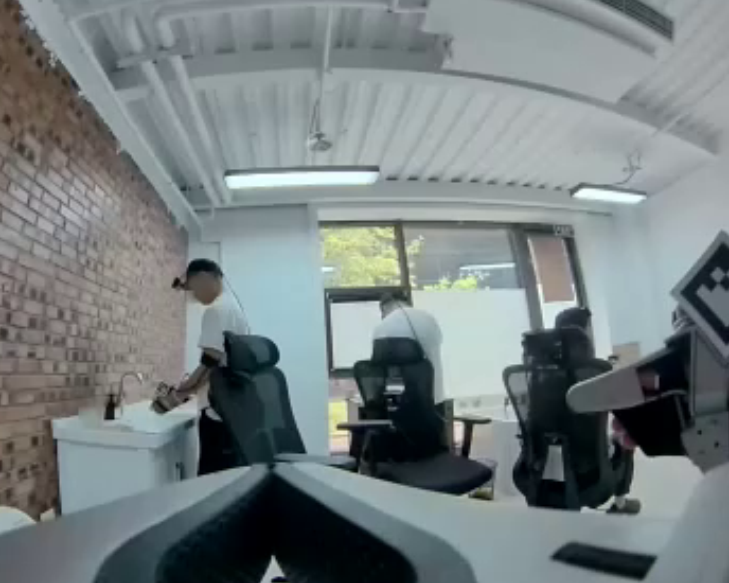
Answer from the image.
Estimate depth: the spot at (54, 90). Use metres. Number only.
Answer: 0.848
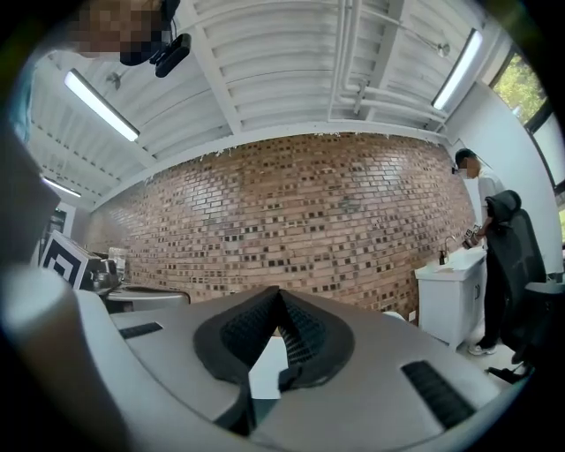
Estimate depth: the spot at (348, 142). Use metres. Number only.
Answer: 1.295
